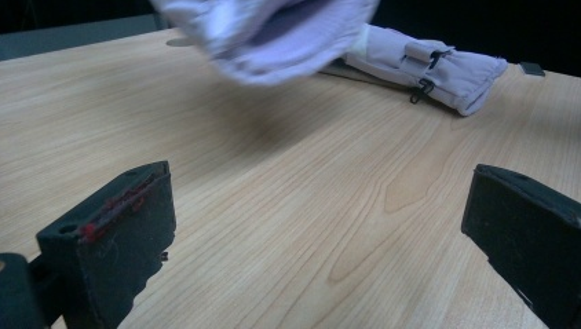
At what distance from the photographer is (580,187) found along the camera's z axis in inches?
7.79

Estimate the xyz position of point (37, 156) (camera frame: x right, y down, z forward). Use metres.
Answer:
(-0.180, -0.006, 0.210)

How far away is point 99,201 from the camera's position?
6.6cm

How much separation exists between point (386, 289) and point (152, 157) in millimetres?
174

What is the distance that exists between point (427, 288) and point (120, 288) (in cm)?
12.7

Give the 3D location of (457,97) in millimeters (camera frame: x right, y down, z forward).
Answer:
(149, -60, 264)

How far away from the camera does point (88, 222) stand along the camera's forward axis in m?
0.059

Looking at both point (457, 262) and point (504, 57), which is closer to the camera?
point (457, 262)

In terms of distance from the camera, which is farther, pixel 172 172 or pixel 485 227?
pixel 172 172

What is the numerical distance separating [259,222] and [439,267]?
95 millimetres

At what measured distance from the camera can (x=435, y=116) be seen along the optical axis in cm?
27.4

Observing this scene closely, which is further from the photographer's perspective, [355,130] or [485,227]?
[355,130]

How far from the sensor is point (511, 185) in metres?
0.071

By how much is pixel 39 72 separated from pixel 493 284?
1.514 feet

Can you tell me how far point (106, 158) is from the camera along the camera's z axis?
210 millimetres

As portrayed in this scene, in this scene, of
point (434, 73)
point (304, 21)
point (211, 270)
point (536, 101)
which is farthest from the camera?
point (536, 101)

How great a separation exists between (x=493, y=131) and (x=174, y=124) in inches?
10.73

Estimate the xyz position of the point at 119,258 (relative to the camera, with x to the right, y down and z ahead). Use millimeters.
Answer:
(-39, 21, 66)

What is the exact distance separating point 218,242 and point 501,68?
0.293 meters

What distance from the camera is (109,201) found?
0.066 m

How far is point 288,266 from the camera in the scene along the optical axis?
0.474ft

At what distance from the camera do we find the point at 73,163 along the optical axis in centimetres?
20.5

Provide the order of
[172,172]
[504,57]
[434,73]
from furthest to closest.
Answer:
1. [504,57]
2. [434,73]
3. [172,172]
